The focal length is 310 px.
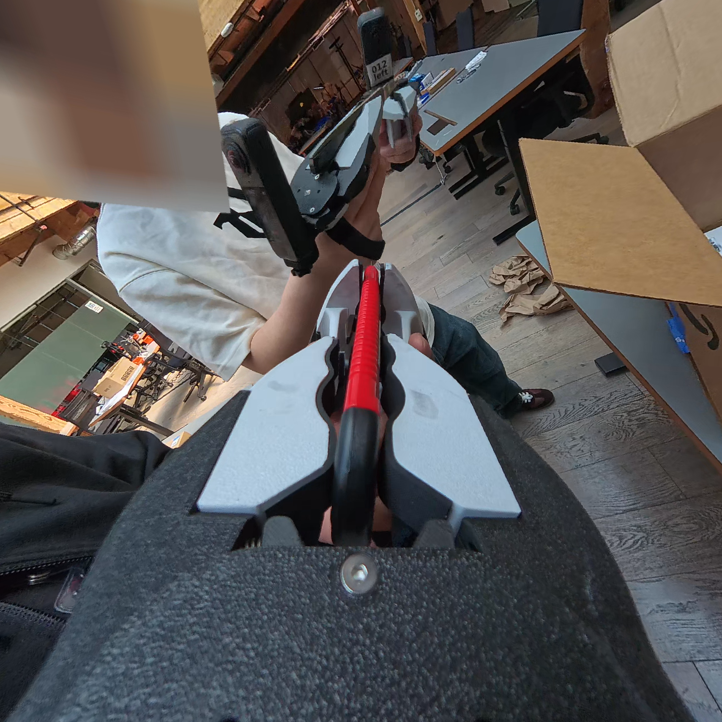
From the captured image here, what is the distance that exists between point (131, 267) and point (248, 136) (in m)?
0.335

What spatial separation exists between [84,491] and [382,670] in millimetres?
351

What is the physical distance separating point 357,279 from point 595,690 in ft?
0.486

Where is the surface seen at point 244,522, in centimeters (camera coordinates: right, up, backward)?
(-2.3, -3.2, -6.0)

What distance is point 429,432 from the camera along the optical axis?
3.20 inches

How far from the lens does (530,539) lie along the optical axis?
0.193ft

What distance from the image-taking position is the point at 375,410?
0.275 ft

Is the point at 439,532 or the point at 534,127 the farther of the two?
the point at 534,127

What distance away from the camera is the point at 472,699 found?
1.51 inches

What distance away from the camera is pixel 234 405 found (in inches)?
3.44

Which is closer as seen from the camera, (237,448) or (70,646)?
(70,646)

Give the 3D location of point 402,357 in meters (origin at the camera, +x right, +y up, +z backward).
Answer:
(0.015, 0.001, -0.111)

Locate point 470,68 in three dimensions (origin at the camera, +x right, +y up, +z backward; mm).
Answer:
(784, 2092, -2197)

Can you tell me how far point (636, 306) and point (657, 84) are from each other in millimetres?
347

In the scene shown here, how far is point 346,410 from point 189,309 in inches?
18.66

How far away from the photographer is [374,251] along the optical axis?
362 mm

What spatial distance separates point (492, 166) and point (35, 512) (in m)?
3.452

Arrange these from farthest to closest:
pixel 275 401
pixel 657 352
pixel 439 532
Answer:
1. pixel 657 352
2. pixel 275 401
3. pixel 439 532

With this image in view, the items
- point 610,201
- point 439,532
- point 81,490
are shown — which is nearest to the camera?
point 439,532

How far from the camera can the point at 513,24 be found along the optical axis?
194.59 inches

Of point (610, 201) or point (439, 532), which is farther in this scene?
point (610, 201)

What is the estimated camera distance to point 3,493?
0.779 ft

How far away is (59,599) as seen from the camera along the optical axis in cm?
21.1
